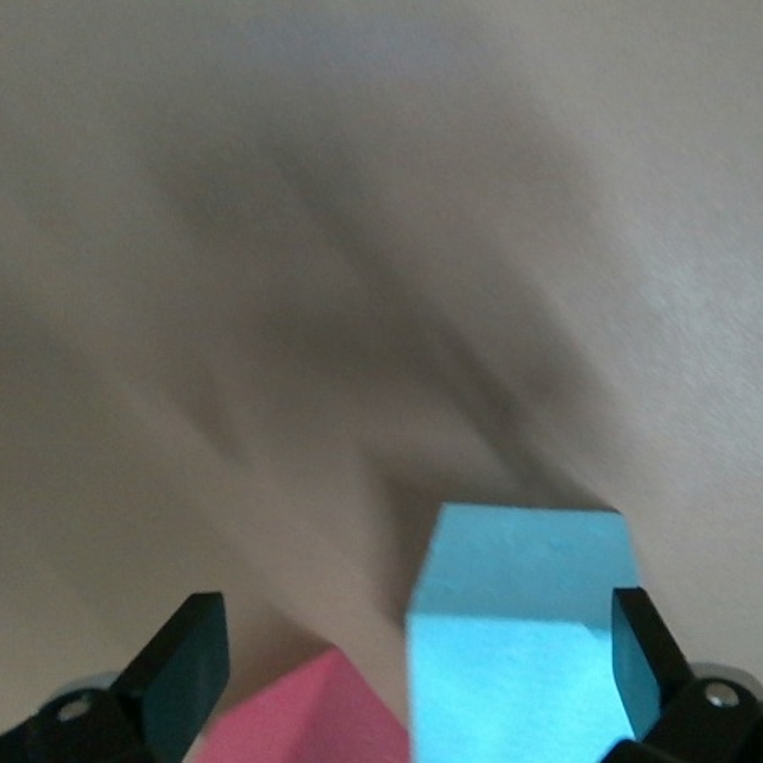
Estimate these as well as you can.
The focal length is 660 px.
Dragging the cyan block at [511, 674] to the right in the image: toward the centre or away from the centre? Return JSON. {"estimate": "away from the centre"}
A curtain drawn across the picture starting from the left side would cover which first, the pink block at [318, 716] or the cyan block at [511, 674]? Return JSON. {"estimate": "the pink block"}
